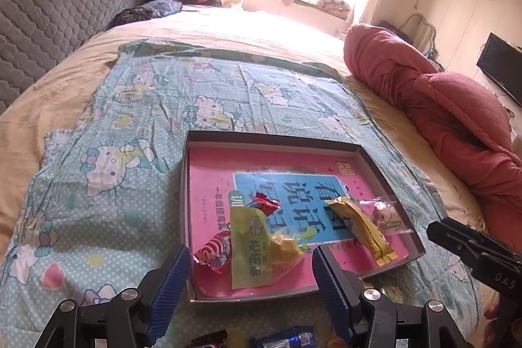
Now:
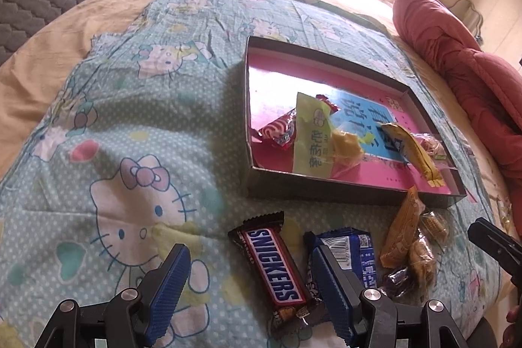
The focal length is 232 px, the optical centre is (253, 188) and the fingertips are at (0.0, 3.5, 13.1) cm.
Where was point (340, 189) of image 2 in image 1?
[277, 300]
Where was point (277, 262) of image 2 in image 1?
out of view
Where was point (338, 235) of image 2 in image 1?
[279, 338]
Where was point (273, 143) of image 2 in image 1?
[210, 268]
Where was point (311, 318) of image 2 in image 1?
out of view
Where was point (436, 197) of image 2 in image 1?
[389, 270]
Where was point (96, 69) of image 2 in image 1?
[50, 184]
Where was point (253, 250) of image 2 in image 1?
out of view
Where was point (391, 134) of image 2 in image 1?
[339, 212]
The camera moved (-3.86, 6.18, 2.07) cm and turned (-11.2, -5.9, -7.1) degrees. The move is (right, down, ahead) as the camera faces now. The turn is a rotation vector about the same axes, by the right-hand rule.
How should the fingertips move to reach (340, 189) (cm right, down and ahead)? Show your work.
Same point in image 1: (277, 300)
Lens distortion: too large to triangulate
Depth by eye ≈ 17.5 cm
Right of the camera ≈ 6.9 cm
Down from the camera ≈ 0.1 cm
Offset = (right, down, depth) − fingertips = (6.9, 0.1, 17.5) − (0.0, 3.5, 13.1) = (6.9, -3.4, 4.4) cm
Between the fingers? no
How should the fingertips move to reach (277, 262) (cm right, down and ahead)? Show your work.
Same point in image 1: out of view, so can't triangulate
Depth by eye ≈ 14.3 cm
Right of the camera ≈ 1.6 cm
Down from the camera ≈ 4.7 cm
Offset = (right, down, depth) − fingertips = (1.6, 4.7, 14.3) − (0.0, 3.5, 13.1) = (1.6, 1.2, 1.2) cm
Between the fingers? maybe
